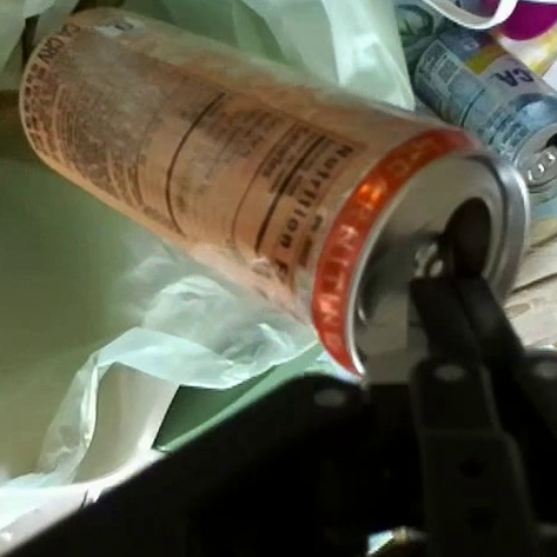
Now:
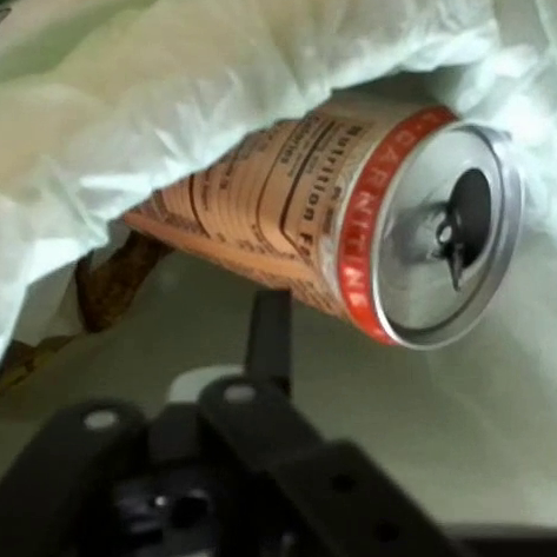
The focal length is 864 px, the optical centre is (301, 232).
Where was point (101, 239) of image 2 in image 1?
out of view
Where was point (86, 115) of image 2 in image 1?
out of view
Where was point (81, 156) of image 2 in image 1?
out of view
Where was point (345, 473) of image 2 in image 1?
on the gripper
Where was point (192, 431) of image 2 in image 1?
on the gripper
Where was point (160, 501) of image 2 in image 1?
on the gripper
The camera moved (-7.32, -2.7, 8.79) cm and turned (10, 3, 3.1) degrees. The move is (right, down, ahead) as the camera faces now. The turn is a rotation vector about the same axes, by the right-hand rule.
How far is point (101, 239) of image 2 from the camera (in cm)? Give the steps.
Match in image 1: out of view, so can't triangulate
Estimated depth: about 14.6 cm
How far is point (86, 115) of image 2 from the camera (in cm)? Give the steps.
Match in image 1: out of view, so can't triangulate
Estimated depth: about 14.0 cm
